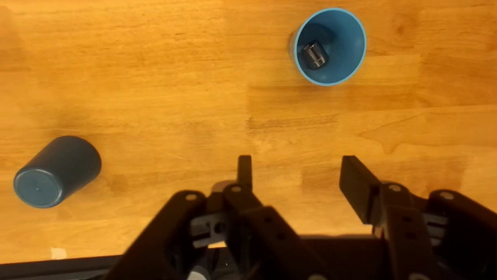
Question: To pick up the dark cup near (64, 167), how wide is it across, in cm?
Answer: I'd put it at 6.5 cm.

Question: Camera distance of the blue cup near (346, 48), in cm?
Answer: 32.6 cm, roughly.

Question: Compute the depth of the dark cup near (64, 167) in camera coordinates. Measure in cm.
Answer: Estimated at 33.9 cm.

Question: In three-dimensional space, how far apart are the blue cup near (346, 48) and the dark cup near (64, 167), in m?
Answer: That's roughly 0.359 m.

